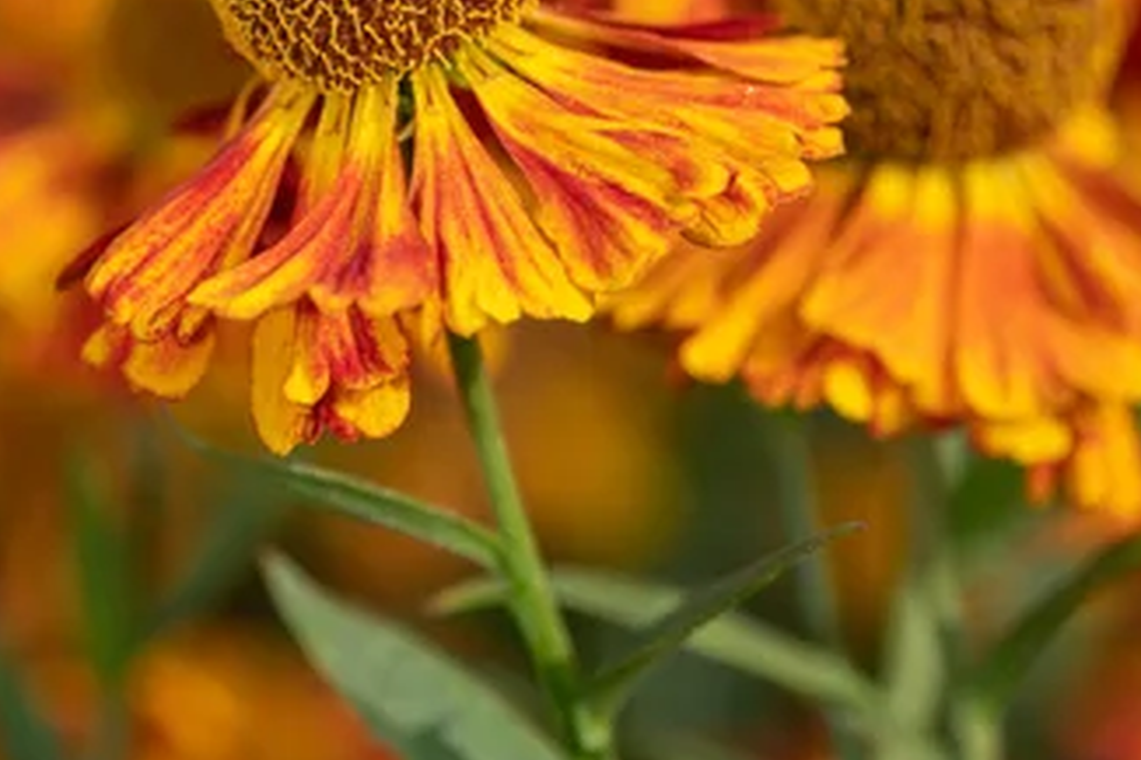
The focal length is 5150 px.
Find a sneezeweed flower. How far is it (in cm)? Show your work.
Pixel: (425, 117)
Edges: (89, 348), (824, 40)
Size in pixels = √((824 - 89)² + (348 - 40)²) = 797 px
Physical size ≈ 4.5 cm
Distance = focal length × physical size / size in pixels = 5150 × 4.5 / 797 = 29.1 cm
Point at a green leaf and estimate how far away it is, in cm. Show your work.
Pixel: (708, 642)
Edges: (453, 586), (936, 754)
Size in pixels = √((936 - 453)² + (754 - 586)²) = 511 px
Physical size ≈ 3.1 cm
Distance = focal length × physical size / size in pixels = 5150 × 3.1 / 511 = 31.2 cm
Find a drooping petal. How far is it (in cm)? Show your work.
Pixel: (481, 225)
Edges: (414, 78), (523, 313)
Size in pixels = √((523 - 414)² + (313 - 78)²) = 259 px
Physical size ≈ 1.4 cm
Distance = focal length × physical size / size in pixels = 5150 × 1.4 / 259 = 27.8 cm
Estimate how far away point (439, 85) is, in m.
0.297
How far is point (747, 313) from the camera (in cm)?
30.7
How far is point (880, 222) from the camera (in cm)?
31.9
